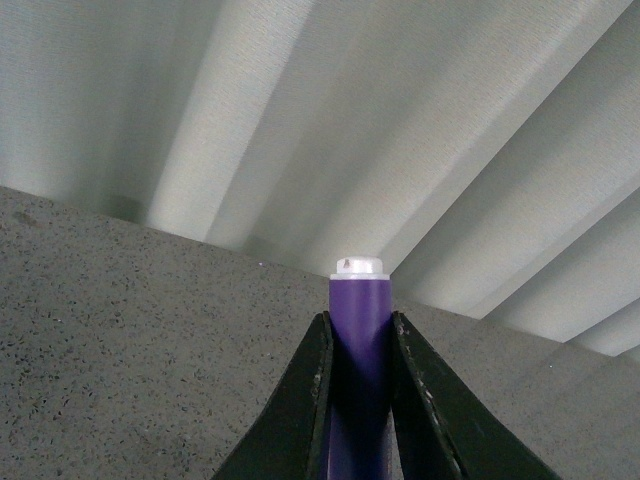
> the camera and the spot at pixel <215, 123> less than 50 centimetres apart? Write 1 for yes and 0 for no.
1
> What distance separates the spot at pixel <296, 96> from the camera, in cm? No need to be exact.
27 centimetres.
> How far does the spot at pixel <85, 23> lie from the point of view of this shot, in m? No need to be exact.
Roughly 0.24 metres.
